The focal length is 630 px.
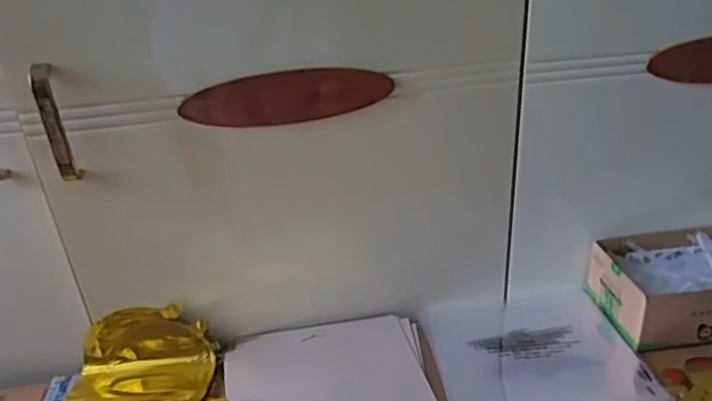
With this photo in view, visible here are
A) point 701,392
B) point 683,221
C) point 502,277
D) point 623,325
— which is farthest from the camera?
point 683,221

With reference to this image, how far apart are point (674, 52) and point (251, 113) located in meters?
0.429

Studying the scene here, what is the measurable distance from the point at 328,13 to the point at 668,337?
82.8cm

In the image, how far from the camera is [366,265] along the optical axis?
0.759 metres

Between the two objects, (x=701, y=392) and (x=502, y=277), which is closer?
(x=701, y=392)

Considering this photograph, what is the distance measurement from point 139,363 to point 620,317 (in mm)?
527

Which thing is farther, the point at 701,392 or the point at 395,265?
the point at 395,265

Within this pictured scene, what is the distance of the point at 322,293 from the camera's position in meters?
0.749

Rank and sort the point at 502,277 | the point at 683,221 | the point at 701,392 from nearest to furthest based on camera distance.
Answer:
the point at 701,392, the point at 502,277, the point at 683,221

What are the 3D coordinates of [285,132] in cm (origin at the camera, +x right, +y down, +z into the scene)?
(-7.8, -7.6, 72.3)

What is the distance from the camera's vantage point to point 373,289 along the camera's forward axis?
0.759 meters

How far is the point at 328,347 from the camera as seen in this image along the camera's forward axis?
685 mm

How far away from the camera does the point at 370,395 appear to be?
62.0 centimetres

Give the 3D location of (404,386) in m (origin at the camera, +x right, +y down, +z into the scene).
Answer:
(0.049, 0.187, 0.624)

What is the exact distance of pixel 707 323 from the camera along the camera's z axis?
2.123ft

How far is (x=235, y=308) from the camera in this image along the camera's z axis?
714mm

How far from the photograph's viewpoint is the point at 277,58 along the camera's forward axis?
1.249m

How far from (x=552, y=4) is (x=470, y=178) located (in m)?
0.516

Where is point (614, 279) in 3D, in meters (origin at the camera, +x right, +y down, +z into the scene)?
(0.286, 0.088, 0.679)

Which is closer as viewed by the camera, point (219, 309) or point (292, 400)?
point (292, 400)

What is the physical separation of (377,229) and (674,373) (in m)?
0.359

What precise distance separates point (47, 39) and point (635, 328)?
1.023 metres

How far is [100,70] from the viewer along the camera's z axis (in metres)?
1.178
